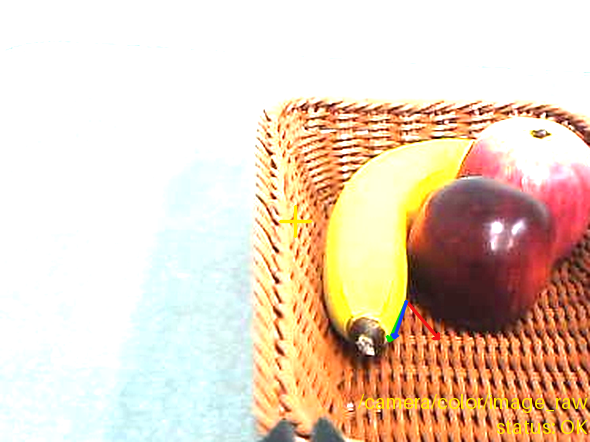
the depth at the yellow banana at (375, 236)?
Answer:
31.5 cm
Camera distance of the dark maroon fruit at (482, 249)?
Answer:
29.7 cm
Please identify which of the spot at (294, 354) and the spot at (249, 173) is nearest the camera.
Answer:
the spot at (294, 354)
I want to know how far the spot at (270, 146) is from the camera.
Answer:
36.2 cm
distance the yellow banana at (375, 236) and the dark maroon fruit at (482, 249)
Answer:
4.7 cm
